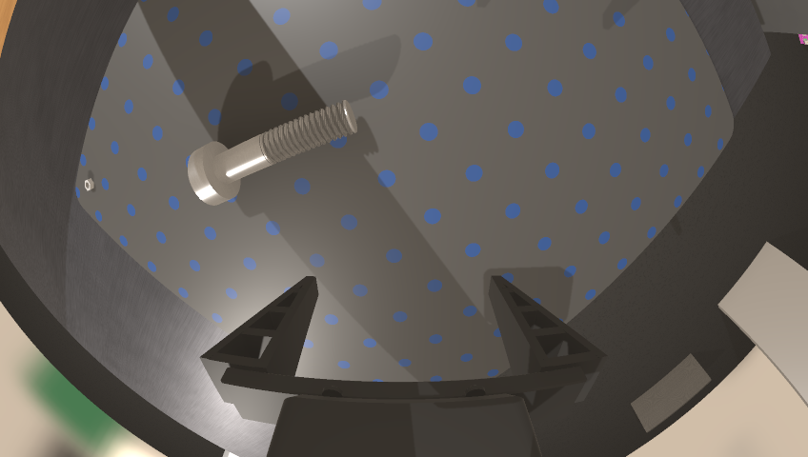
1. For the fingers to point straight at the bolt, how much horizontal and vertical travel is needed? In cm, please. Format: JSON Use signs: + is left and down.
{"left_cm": 7.6, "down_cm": -4.8}
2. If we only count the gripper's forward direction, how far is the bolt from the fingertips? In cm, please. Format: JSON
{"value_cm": 5.5}
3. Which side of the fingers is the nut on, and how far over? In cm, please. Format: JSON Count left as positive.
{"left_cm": 27.9}
